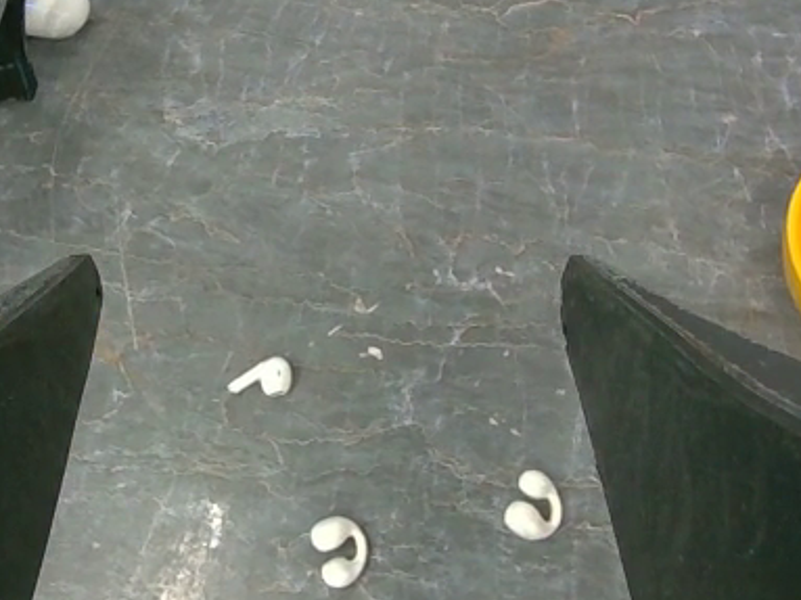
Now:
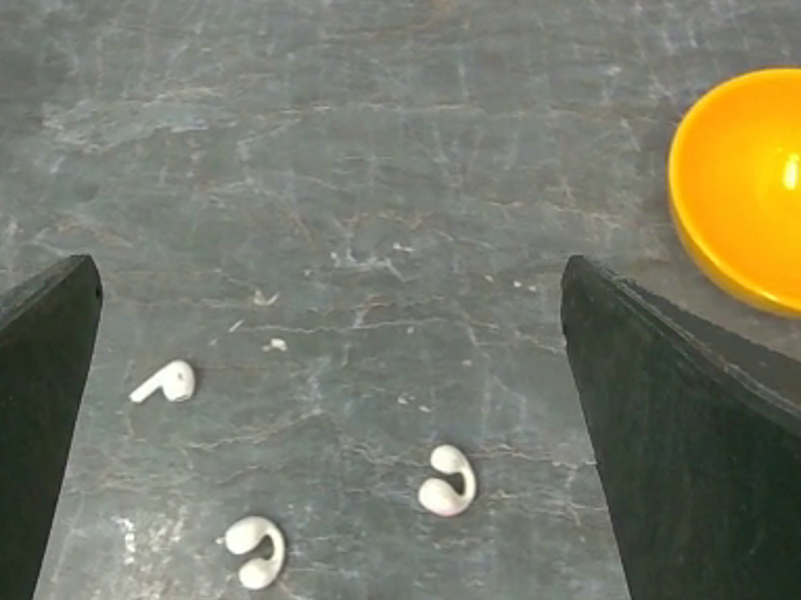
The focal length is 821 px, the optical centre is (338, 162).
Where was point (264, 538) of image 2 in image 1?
[348, 539]
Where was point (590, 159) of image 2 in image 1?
[699, 205]
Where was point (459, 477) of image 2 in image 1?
[546, 503]
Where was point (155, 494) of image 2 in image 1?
[245, 483]
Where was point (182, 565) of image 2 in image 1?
[266, 555]
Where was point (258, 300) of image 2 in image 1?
[358, 307]
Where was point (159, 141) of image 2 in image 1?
[273, 144]
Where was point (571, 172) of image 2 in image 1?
[679, 215]
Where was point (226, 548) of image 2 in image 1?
[311, 544]
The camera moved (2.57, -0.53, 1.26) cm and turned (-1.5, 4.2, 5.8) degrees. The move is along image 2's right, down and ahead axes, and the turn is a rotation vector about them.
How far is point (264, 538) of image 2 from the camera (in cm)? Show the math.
Match in image 1: (348, 539)
Lens distortion: small
Corrected for the turn = (348, 539) rotated by (1.5, -4.2, -5.8) degrees = (325, 513)
Shift in x = 325 - 264 = 61 px
Pixels from centre = 325 - 338 = -13 px
Depth = (focal length * move right - pixels from centre * move ahead) / shift = (821 * 2.57 - (-13) * 1.26) / 61 = (2109.97 - (-16.38)) / 61 = 2126.35 / 61 = 34.9 cm
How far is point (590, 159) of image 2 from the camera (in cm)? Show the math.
Match in image 1: (699, 205)
Lens distortion: small
Corrected for the turn = (699, 205) rotated by (1.5, -4.2, -5.8) degrees = (631, 150)
Shift in x = 631 - 590 = 41 px
Pixels from centre = 631 - 338 = 293 px
Depth = (focal length * move right - pixels from centre * move ahead) / shift = (821 * 2.57 - 293 * 1.26) / 41 = (2109.97 - 369.18) / 41 = 1740.79 / 41 = 42.5 cm
